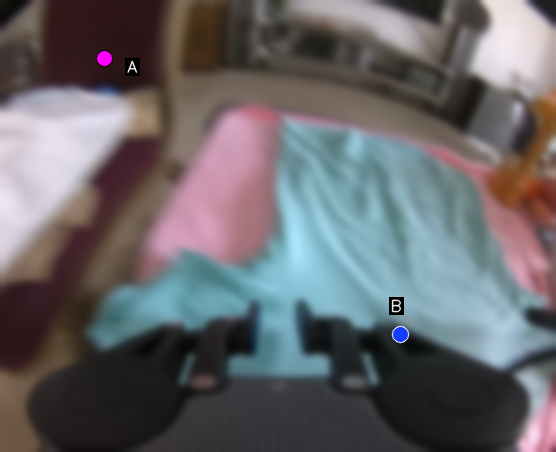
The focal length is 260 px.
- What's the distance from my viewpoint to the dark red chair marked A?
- 9.7 inches
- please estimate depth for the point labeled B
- 3.3 inches
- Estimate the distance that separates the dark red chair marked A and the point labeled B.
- 18.7 inches
